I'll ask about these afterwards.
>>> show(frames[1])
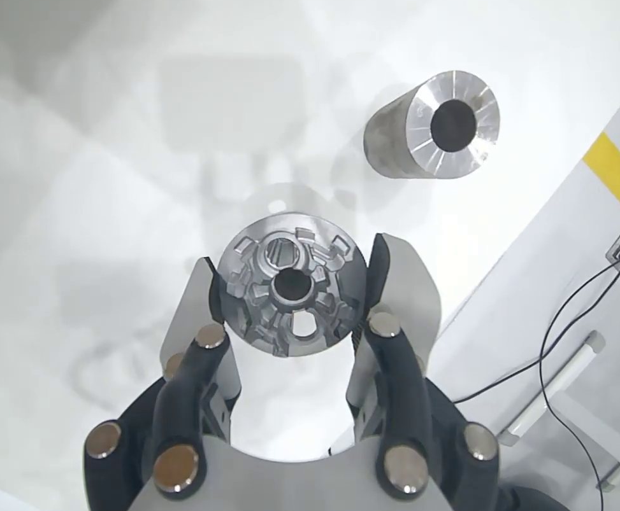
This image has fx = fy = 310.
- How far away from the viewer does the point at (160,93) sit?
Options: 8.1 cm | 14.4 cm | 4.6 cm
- 14.4 cm
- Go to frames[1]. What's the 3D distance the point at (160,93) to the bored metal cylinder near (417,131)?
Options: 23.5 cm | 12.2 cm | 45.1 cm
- 12.2 cm
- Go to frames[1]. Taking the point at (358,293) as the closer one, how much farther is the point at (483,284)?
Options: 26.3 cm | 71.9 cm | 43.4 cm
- 71.9 cm
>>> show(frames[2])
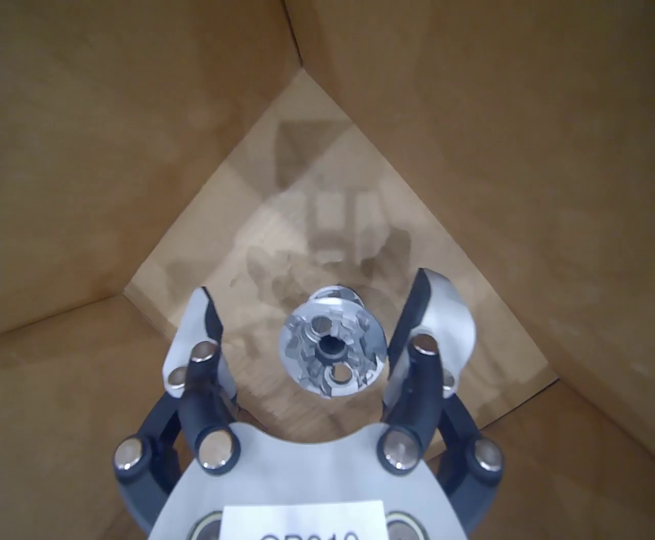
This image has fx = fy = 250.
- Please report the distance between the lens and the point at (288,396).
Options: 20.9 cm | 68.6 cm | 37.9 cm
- 20.9 cm
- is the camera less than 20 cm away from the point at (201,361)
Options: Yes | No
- Yes
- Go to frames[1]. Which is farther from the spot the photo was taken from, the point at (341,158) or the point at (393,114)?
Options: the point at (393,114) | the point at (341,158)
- the point at (341,158)
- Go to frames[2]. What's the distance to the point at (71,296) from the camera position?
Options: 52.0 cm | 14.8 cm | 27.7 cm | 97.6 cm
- 14.8 cm
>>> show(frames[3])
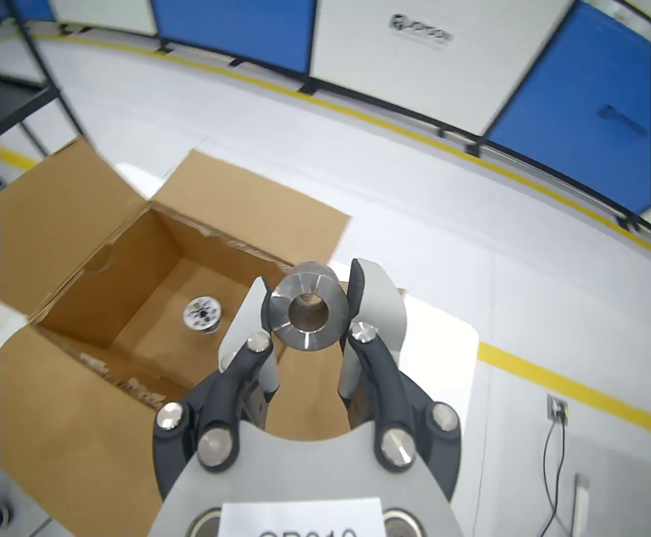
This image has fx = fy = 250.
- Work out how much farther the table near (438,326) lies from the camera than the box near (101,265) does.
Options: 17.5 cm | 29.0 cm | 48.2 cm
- 17.5 cm
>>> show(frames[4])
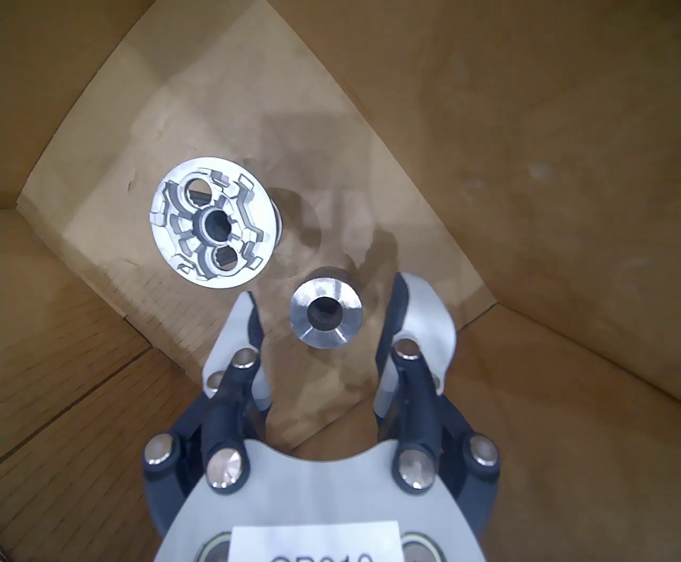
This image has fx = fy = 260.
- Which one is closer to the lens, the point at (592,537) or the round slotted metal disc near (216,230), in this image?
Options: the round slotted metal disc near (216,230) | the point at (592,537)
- the point at (592,537)
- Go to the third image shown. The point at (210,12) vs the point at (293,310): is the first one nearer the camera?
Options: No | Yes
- No
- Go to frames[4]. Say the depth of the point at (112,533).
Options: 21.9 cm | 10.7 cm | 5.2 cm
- 10.7 cm
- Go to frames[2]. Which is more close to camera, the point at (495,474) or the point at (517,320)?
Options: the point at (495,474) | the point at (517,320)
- the point at (495,474)
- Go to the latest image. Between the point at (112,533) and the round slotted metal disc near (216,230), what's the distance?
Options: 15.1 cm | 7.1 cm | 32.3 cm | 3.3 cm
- 15.1 cm
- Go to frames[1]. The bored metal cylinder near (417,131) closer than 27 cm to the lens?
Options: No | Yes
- Yes
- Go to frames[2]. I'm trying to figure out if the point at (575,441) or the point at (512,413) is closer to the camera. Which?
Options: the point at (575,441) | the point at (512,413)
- the point at (575,441)
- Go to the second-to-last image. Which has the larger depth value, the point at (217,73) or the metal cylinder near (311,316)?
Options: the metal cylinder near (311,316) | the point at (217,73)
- the point at (217,73)
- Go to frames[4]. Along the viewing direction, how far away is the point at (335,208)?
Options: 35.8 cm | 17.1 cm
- 17.1 cm
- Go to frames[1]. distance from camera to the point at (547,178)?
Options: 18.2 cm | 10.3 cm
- 18.2 cm
